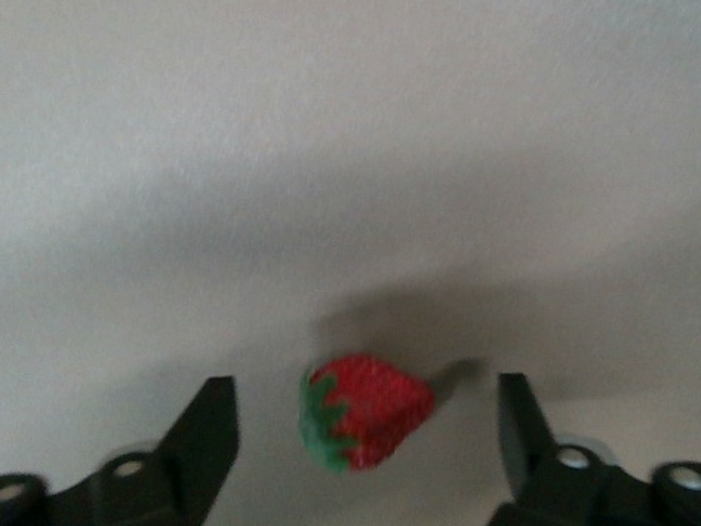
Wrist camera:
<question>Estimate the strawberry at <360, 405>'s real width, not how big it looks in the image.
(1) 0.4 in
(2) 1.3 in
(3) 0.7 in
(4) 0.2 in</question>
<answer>2</answer>
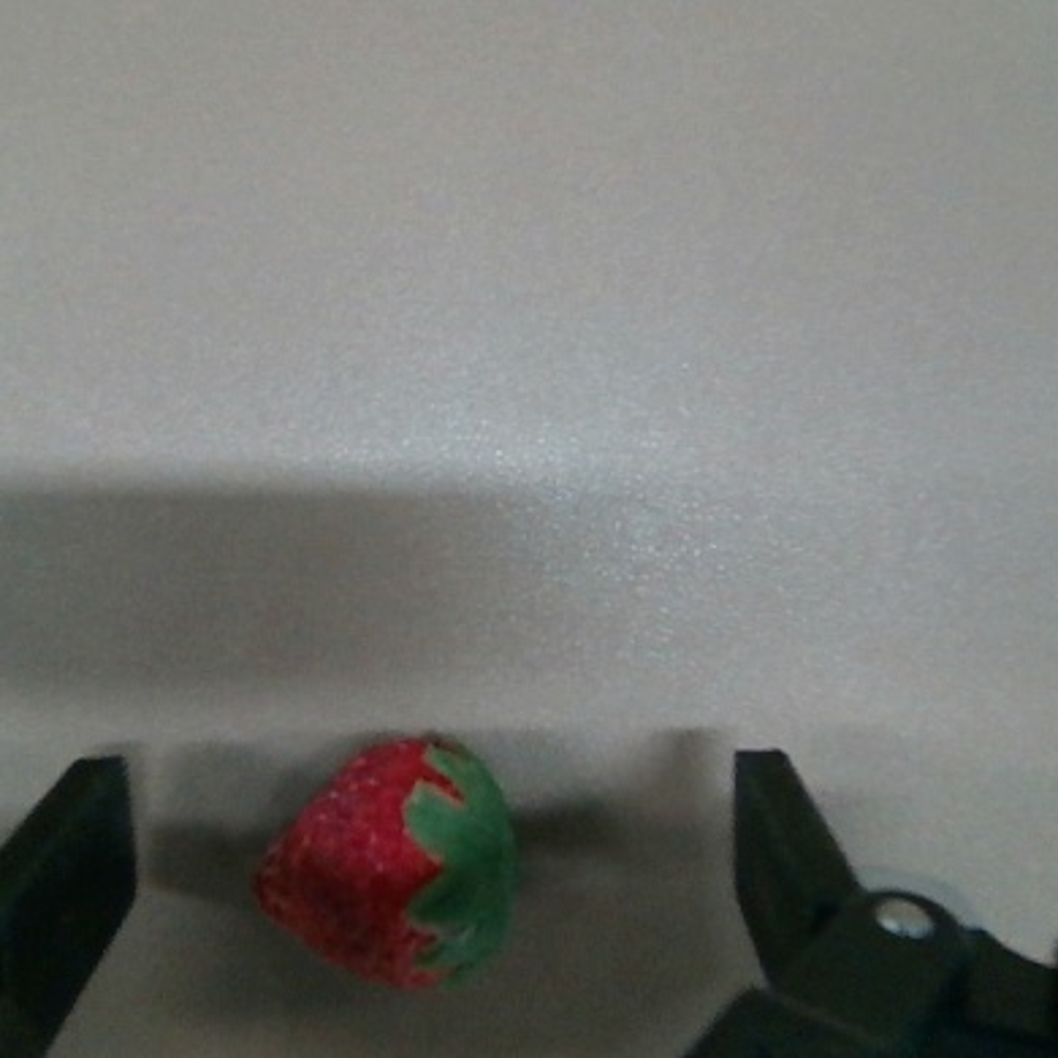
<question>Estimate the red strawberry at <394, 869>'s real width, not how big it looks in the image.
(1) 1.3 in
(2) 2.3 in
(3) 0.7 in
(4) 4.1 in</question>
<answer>1</answer>
